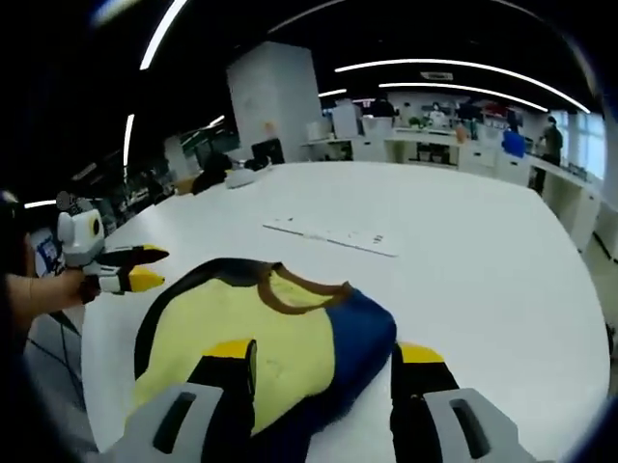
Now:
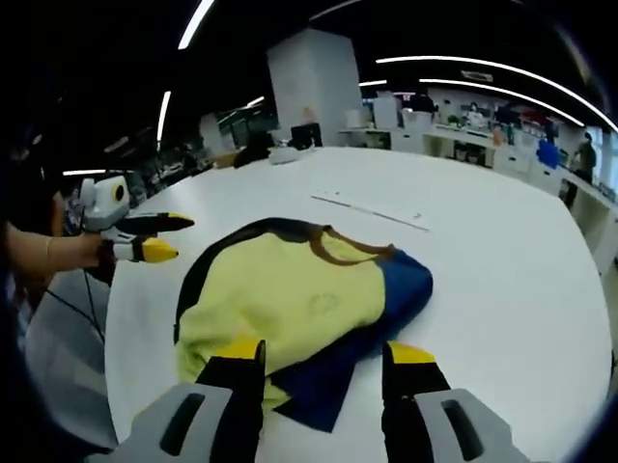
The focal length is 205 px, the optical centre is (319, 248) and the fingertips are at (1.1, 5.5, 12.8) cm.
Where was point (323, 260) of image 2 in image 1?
[272, 309]
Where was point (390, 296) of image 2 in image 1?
[342, 355]
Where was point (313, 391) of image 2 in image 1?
[273, 462]
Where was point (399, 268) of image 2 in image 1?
[356, 315]
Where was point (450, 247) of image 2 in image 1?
[417, 273]
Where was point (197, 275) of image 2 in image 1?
[147, 331]
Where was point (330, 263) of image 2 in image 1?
[279, 312]
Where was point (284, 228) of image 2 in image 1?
[231, 270]
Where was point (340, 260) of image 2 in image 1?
[289, 307]
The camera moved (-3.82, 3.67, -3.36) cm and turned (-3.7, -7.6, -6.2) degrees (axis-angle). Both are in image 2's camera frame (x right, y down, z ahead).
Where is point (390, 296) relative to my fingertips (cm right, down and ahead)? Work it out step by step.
Match in image 1: (342, 355)
Lens distortion: too large to triangulate
Depth ≈ 18.6 cm
Right of the camera ≈ 6.9 cm
Down from the camera ≈ 4.6 cm
From the fingertips = (right, down, depth) - fingertips = (6.9, 4.6, 18.6) - (1.1, 5.5, 12.8) = (5.8, -0.9, 5.8) cm
Between the fingers? no
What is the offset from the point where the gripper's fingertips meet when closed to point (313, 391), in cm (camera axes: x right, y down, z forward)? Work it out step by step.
Match in image 1: (273, 462)
Lens distortion: too large to triangulate
Depth ≈ 13.7 cm
Right of the camera ≈ -0.5 cm
Down from the camera ≈ 11.5 cm
From the fingertips = (right, down, depth) - fingertips = (-0.5, 11.5, 13.7) - (1.1, 5.5, 12.8) = (-1.6, 6.0, 0.9) cm
Between the fingers? no
